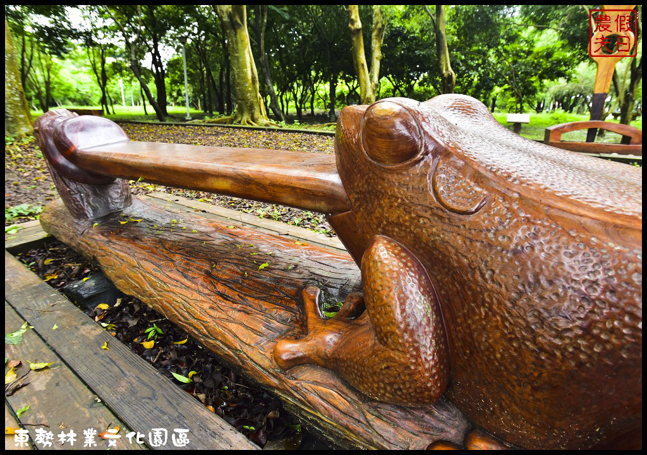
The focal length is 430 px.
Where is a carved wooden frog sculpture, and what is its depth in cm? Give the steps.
Location: (487, 276)
Endpoints: (340, 118), (640, 439)
Size in pixels = sqrt((640 - 340)**2 + (439 - 118)**2) = 439 px
Physical size ~ 95.0 cm
Depth = focal length * physical size / size in pixels = 430 * 95.0 / 439 = 93.1 cm
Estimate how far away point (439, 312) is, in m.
0.975
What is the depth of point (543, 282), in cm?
82.7
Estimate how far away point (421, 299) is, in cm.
95.7
